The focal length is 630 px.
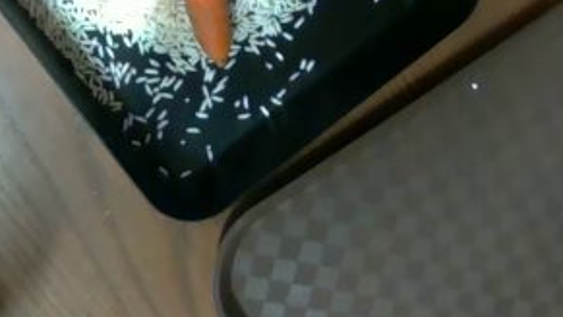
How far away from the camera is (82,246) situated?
30.2 centimetres

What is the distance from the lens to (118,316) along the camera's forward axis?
316mm

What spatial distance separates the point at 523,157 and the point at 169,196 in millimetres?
200

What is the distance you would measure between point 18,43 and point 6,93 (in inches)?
0.96

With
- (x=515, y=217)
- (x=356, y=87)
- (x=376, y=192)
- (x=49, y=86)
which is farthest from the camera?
(x=515, y=217)

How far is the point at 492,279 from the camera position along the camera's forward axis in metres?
0.388

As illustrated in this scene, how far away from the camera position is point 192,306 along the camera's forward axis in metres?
0.329

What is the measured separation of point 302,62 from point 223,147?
59 mm

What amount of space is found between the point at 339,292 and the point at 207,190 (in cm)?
9.8

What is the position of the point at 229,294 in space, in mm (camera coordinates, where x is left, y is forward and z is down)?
(29, 333, 71)

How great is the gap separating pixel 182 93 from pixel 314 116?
0.064 meters

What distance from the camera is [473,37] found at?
0.356 m

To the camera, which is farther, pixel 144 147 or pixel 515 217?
pixel 515 217

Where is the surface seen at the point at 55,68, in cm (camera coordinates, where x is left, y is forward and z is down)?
(10.3, 27.3, -4.1)

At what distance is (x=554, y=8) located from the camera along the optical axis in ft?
1.172

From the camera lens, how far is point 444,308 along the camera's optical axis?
1.249ft

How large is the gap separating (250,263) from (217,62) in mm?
107

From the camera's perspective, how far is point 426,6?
0.328 metres

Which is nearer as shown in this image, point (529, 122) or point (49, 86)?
point (49, 86)

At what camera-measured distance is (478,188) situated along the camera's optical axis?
37.3 centimetres

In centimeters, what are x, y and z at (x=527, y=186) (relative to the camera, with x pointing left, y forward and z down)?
(-13.3, 38.4, 1.5)

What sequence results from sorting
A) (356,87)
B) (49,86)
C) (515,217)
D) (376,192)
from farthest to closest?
(515,217) → (376,192) → (356,87) → (49,86)

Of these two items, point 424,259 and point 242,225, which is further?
point 424,259
